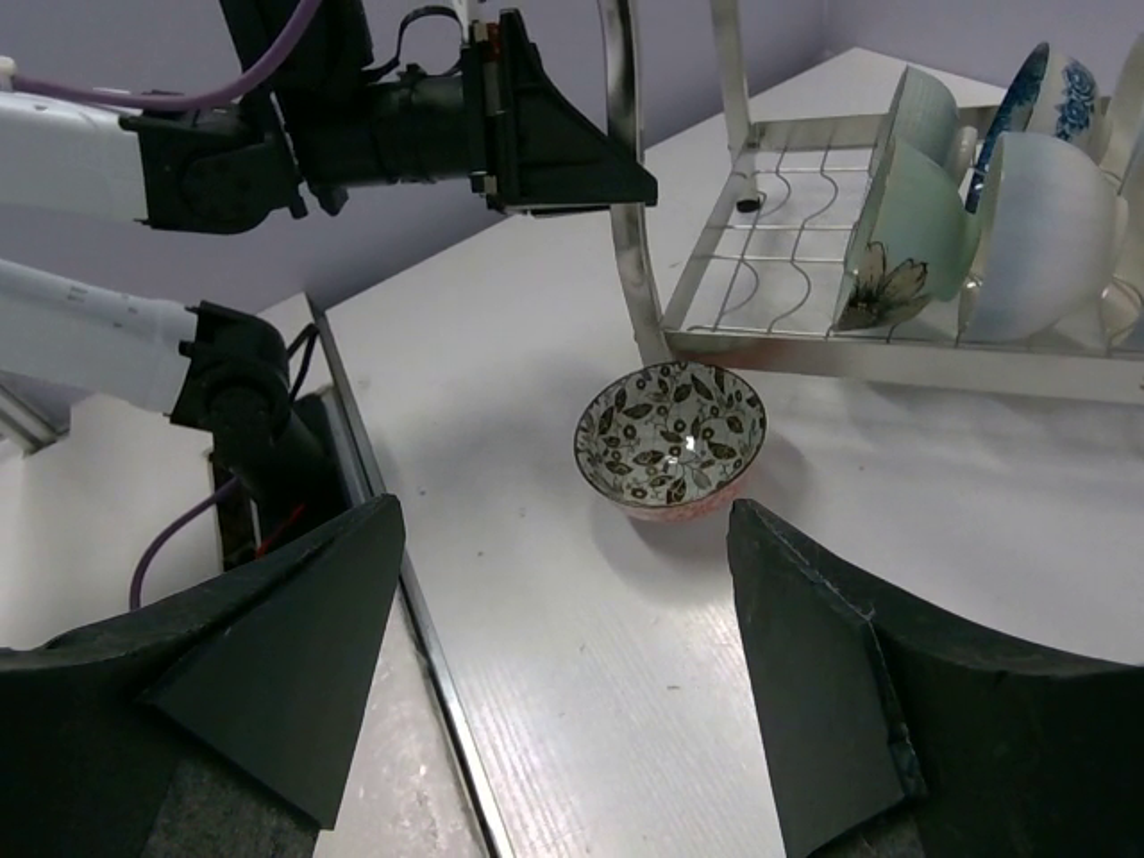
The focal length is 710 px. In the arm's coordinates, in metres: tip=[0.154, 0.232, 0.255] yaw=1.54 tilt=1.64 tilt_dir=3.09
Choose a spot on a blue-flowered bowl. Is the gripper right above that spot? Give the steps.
Blue-flowered bowl: at (1050, 99)
Spot straight below the gripper: (732, 831)
Offset right in the image ≈ 0.254 m
Offset up in the image ≈ 0.339 m
Image right, in the arm's axes = (cos(yaw), sin(yaw)) = (cos(1.54), sin(1.54)) = (0.031, 1.000)
Image up, in the arm's axes = (-sin(yaw), cos(yaw)) = (-1.000, 0.031)
Move = offset right × image right + offset up × image up = 0.254 × (0.031, 1.000) + 0.339 × (-1.000, 0.031) = (-0.331, 0.265) m
New position = tip + move = (0.154, 0.232) + (-0.331, 0.265) = (-0.177, 0.497) m
Length of the move = √((-0.331)² + 0.265²) = 0.424 m
Lined up (within 0.02 m)? 0.424 ≥ 0.02, so no
